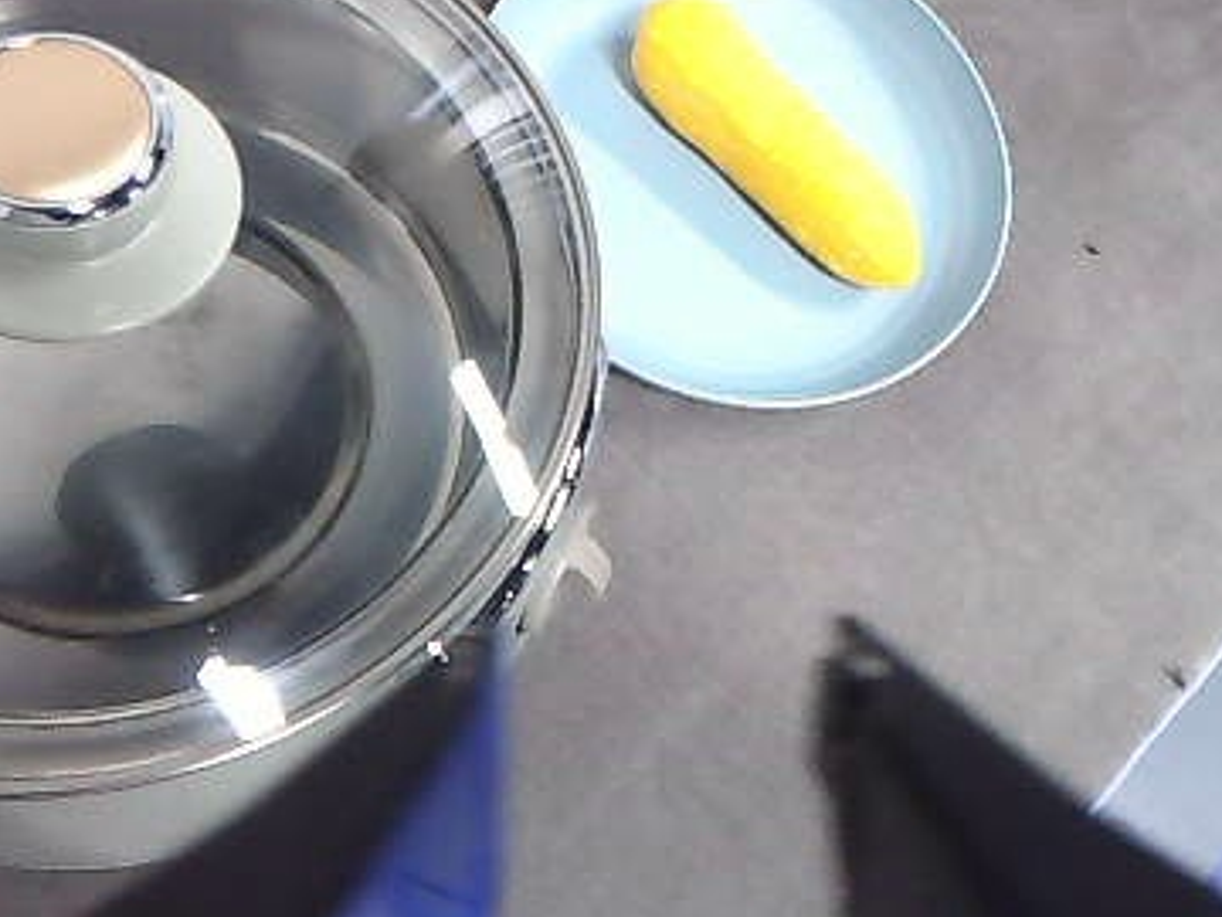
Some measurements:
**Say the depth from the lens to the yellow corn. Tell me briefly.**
About 0.534m from the camera.

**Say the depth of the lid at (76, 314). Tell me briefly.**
About 0.321m from the camera.

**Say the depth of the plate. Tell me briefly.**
About 0.538m from the camera.

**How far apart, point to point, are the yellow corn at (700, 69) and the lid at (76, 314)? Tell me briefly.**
About 0.268m.

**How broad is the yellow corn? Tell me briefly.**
roughly 0.037m

